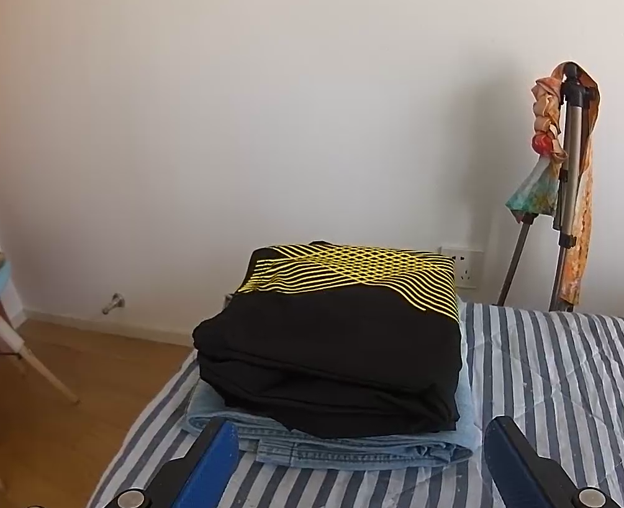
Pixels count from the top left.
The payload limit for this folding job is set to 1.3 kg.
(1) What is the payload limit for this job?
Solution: 1.3 kg
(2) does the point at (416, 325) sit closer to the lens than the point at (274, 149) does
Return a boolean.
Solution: true
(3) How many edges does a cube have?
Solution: 12 edges
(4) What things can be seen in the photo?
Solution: A stack of folded clothes, a striped bed cover, a tripod with a scarf on it, a wall socket and part of a wooden-legged piece of furniture.
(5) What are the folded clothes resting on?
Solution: A bed with a striped cover
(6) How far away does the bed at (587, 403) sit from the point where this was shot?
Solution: about 28.5 cm
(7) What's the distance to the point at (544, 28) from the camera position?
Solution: about 47.5 cm
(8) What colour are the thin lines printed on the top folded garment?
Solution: Yellow
